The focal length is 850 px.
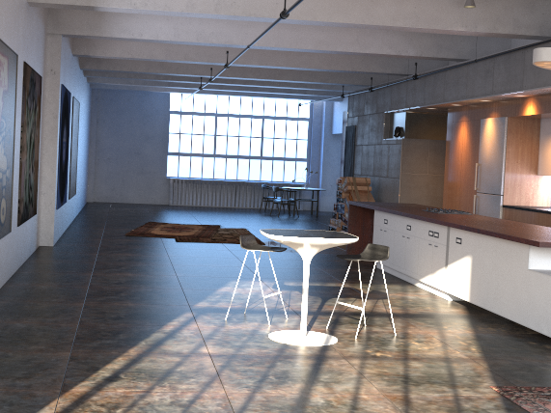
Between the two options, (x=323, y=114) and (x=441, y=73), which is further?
(x=323, y=114)

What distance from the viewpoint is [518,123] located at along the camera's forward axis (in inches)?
541

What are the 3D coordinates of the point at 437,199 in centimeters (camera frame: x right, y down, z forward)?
(326, -15, 1745)

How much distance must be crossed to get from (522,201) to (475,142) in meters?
1.58

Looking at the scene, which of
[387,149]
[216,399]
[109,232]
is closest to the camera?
[216,399]

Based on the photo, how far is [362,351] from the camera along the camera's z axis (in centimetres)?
733

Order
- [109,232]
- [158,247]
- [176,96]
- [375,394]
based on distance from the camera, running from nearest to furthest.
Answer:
1. [375,394]
2. [158,247]
3. [109,232]
4. [176,96]

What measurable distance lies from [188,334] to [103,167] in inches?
779

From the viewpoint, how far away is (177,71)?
19.6 meters

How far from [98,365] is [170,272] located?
5204 mm

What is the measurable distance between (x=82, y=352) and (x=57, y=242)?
319 inches

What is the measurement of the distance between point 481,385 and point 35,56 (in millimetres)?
8181

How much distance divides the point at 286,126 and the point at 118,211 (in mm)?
7288

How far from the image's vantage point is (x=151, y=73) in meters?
19.8

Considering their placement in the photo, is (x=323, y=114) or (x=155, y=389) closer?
(x=155, y=389)

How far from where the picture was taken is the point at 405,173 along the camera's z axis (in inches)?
681

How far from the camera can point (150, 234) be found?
1667cm

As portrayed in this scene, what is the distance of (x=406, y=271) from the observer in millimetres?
11778

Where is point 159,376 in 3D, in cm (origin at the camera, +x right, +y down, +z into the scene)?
(-83, 122, 611)

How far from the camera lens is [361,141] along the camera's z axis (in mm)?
20187

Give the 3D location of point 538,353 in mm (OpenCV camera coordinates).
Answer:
(2307, 1289, 7675)

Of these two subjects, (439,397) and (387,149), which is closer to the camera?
(439,397)

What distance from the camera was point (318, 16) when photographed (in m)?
11.4
